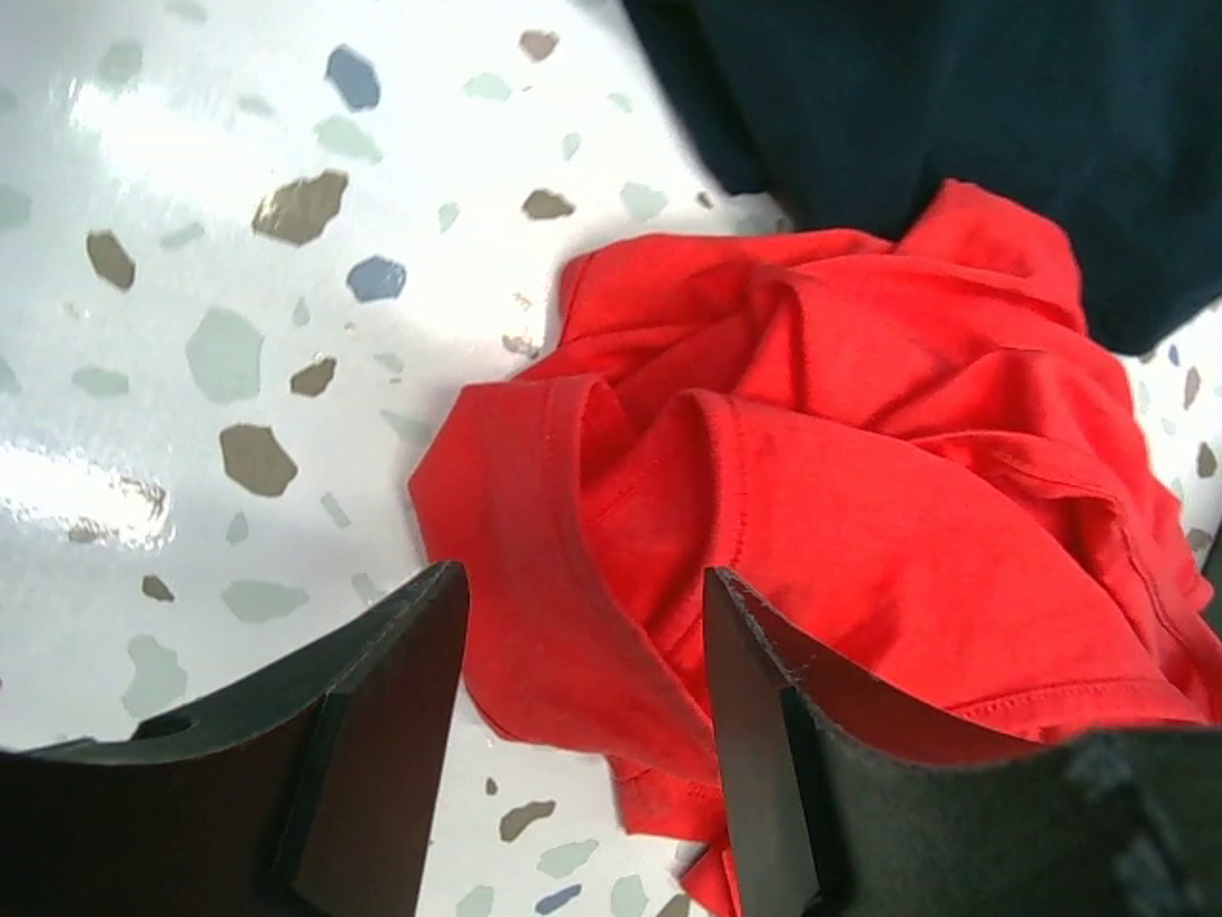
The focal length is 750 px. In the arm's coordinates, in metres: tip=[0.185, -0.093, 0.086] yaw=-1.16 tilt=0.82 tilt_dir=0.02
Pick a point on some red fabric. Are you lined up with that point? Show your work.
Red fabric: pixel (850, 419)
Spot straight below the gripper: (531, 551)
Offset right in the picture ~ 0.079 m
Offset up in the picture ~ 0.032 m
Picture right, in the arm's axes = (cos(yaw), sin(yaw)) = (cos(-1.16), sin(-1.16)) = (0.399, -0.917)
Picture up, in the arm's axes = (-sin(yaw), cos(yaw)) = (0.917, 0.399)
Move = offset right * picture right + offset up * picture up = 0.079 * (0.399, -0.917) + 0.032 * (0.917, 0.399) = (0.061, -0.060) m
New position = tip + move = (0.185, -0.093) + (0.061, -0.060) = (0.246, -0.153) m
Distance to move = sqrt(0.061**2 + (-0.060)**2) = 0.086 m
Lined up (within 0.02 m)? 0.086 >= 0.02, so no
